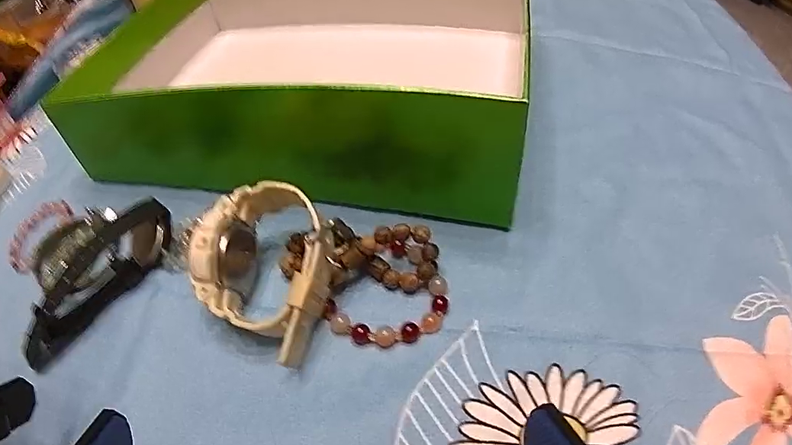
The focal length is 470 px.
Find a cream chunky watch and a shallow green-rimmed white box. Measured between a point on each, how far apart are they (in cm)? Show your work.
Cream chunky watch: pixel (224, 233), depth ≈ 19.4 cm
Shallow green-rimmed white box: pixel (356, 33), depth ≈ 34.1 cm
Difference in the image plane ≈ 18.8 cm
Depth difference = 34.1 - 19.4 = 14.7 cm
Straight-line distance = sqrt(difference in the image plane^2 + depth difference^2) = sqrt(18.8^2 + 14.7^2) = 23.9 cm
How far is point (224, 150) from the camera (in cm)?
22.9
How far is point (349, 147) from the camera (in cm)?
20.1
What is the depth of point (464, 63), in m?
0.293
